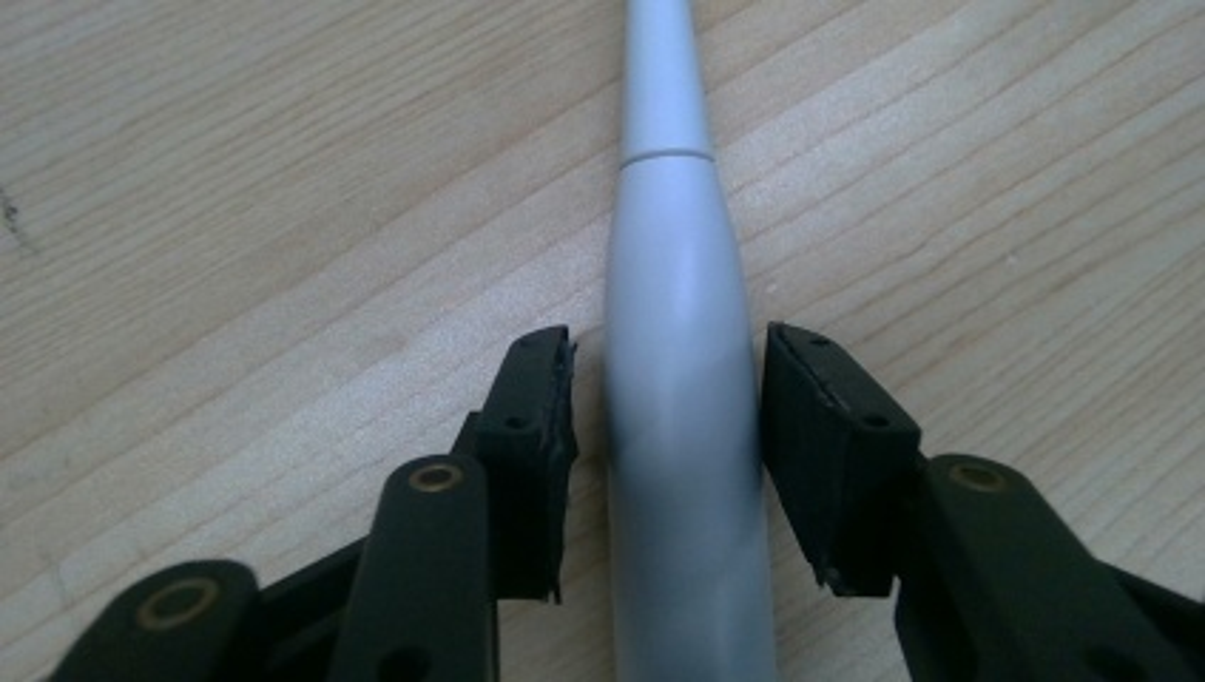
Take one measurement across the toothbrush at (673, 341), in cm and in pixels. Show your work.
Real size: about 2.2 cm
Edge pixels: (606, 344), (748, 338)
Size in pixels = sqrt((748 - 606)^2 + (344 - 338)^2) = 142 px
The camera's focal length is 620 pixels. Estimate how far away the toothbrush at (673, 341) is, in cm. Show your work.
Depth = focal length * real size / size in pixels = 620 * 2.2 / 142 = 9.6 cm
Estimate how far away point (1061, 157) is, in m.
0.113
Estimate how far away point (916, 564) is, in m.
0.066
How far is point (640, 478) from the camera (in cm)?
9.1
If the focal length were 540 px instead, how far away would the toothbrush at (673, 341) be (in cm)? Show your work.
Depth = focal length * real size / size in pixels = 540 * 2.2 / 142 = 8.4 cm
